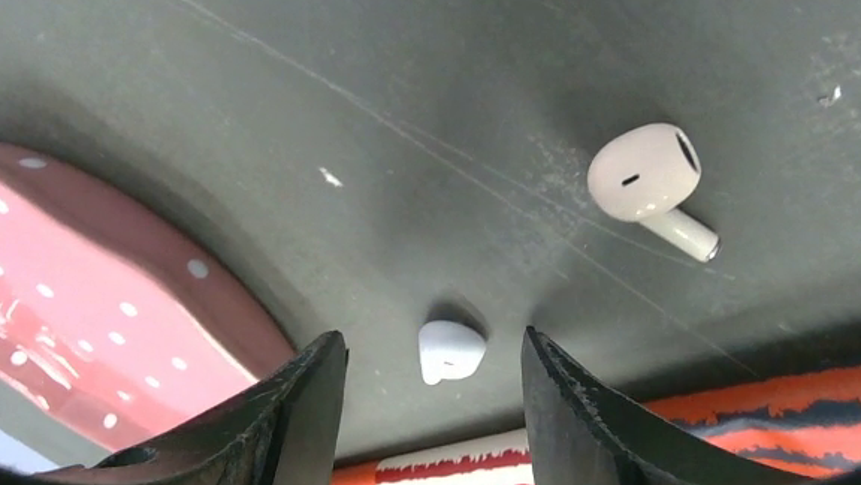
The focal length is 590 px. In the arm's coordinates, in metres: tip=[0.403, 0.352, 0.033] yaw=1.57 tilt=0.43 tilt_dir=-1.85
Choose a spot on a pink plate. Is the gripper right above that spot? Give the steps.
Pink plate: pixel (105, 315)
Spot straight below the gripper: (441, 326)
Error right in the picture ≈ -0.135 m
Error up in the picture ≈ -0.051 m
Picture right, in the arm's axes = (cos(yaw), sin(yaw)) = (cos(1.57), sin(1.57)) = (0.001, 1.000)
Picture up, in the arm's axes = (-sin(yaw), cos(yaw)) = (-1.000, 0.001)
Move = error right · picture right + error up · picture up = -0.135 · (0.001, 1.000) + (-0.051) · (-1.000, 0.001) = (0.051, -0.135) m
Target = tip + move = (0.403, 0.352) + (0.051, -0.135) = (0.454, 0.217) m
Distance to move = √(0.051² + (-0.135)²) = 0.144 m
Lined up (within 0.02 m)? 0.144 ≥ 0.02, so no
